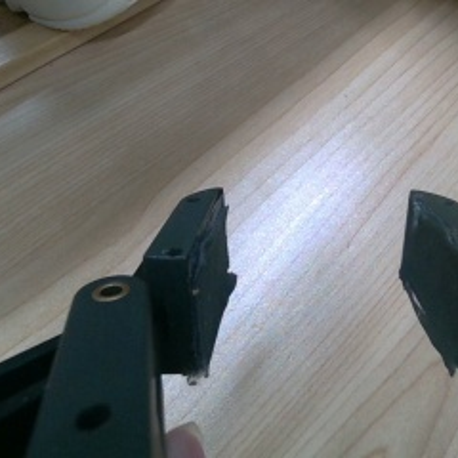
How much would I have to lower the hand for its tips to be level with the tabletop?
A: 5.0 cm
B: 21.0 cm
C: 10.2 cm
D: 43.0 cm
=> A
